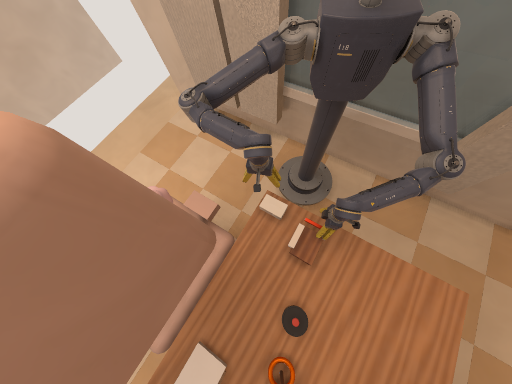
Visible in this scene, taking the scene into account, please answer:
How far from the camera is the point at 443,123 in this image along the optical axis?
593 millimetres

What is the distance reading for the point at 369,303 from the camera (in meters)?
0.795

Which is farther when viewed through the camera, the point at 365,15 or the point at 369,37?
the point at 369,37

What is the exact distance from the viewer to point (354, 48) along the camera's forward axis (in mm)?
631

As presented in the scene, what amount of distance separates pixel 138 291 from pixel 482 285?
2.282m

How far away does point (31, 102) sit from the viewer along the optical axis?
2302mm

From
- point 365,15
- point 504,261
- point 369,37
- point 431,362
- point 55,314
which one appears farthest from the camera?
point 504,261

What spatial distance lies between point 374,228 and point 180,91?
2.814 meters

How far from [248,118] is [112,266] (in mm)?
2116

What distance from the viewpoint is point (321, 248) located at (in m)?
0.897

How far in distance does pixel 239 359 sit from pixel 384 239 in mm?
1464

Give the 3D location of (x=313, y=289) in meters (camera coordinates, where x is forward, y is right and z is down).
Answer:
(0.834, 0.265, 0.449)

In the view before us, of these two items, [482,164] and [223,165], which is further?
[223,165]

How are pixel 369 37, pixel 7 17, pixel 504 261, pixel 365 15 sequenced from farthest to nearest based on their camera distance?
pixel 7 17, pixel 504 261, pixel 369 37, pixel 365 15

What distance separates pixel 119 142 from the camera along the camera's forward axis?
7.442 ft

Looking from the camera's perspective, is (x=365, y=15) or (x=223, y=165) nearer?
(x=365, y=15)

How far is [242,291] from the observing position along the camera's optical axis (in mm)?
856

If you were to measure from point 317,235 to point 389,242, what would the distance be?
1160mm

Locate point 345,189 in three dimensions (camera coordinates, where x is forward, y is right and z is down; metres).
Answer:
(1.771, 0.876, -0.024)

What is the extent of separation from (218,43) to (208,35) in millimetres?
85

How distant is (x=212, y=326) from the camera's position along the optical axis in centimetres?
81.4

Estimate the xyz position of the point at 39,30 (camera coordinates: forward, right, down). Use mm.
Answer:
(2108, -2521, -1881)

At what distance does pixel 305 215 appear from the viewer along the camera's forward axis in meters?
0.966
